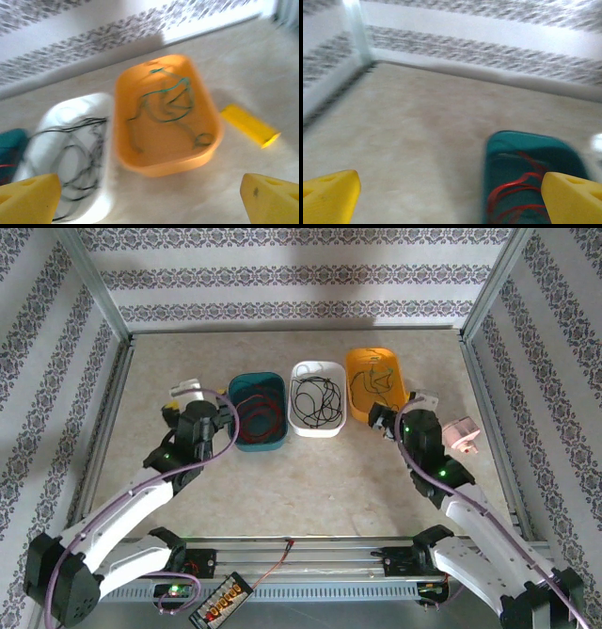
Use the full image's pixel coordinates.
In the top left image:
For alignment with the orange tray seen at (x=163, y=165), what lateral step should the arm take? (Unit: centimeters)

I'd say 1.8 cm to the right.

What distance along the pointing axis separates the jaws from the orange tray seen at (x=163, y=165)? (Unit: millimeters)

Estimated 122 mm.

